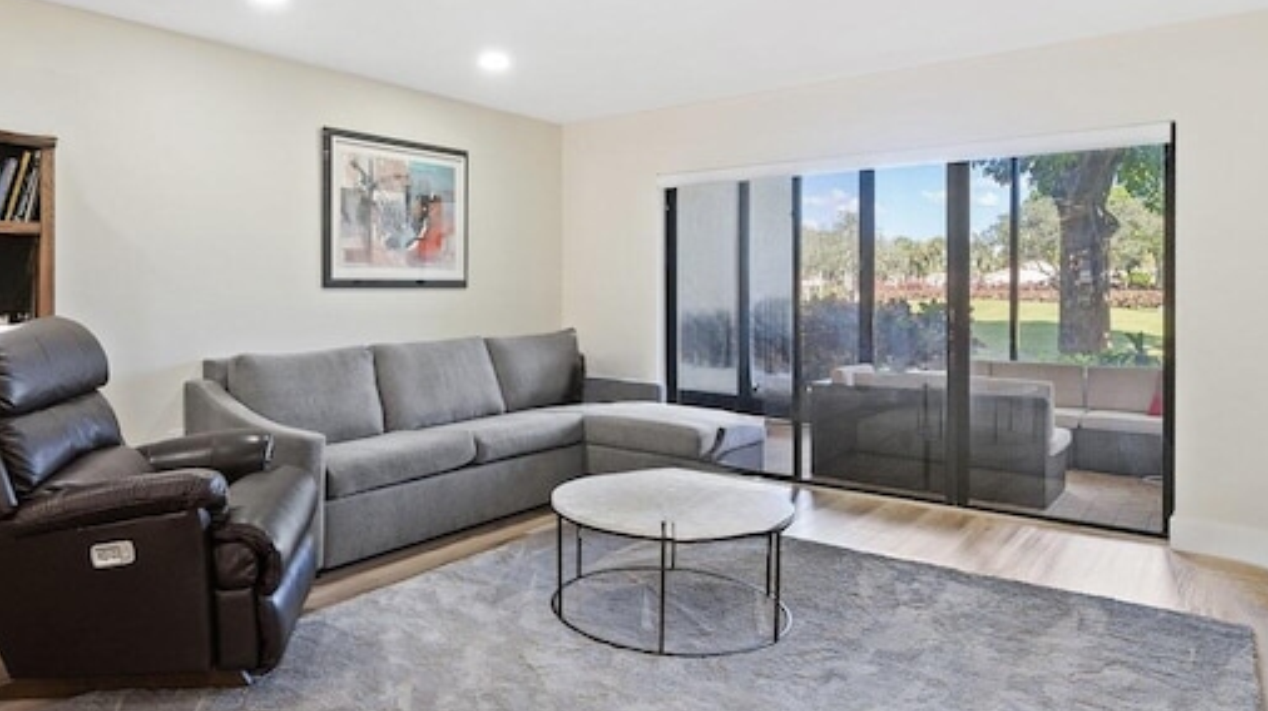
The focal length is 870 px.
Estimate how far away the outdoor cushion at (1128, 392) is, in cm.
429.3
